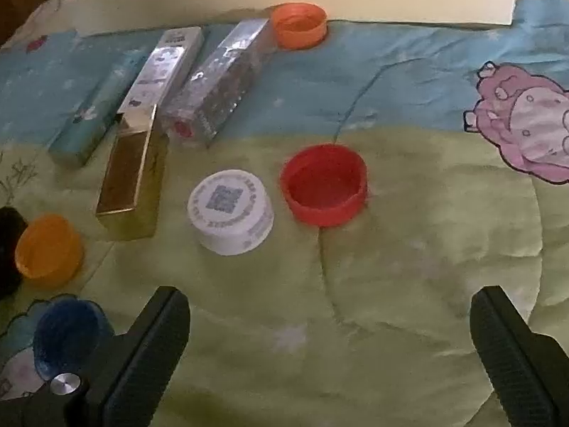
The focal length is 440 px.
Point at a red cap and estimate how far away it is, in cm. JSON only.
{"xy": [325, 182], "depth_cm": 15.8}
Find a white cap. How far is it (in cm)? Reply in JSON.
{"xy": [231, 211], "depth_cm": 14.7}
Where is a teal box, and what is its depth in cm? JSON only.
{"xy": [89, 119], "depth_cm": 19.7}
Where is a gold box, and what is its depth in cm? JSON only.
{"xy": [133, 177], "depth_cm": 15.6}
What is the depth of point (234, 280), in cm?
14.3
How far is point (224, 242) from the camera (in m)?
0.145
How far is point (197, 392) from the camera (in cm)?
11.8
